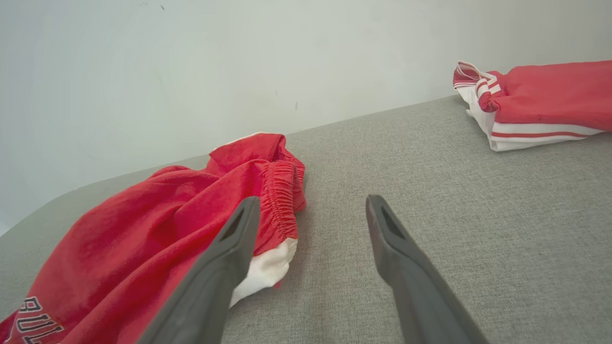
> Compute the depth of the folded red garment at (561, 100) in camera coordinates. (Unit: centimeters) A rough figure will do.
22 centimeters.
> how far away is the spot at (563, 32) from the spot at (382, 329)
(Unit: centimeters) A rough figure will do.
66 centimeters.
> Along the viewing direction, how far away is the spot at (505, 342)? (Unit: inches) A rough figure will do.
5 inches.
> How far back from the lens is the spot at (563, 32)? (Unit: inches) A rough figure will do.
19 inches.
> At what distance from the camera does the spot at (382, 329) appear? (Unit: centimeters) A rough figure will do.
14 centimeters.
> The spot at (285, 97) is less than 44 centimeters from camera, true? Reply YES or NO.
NO.
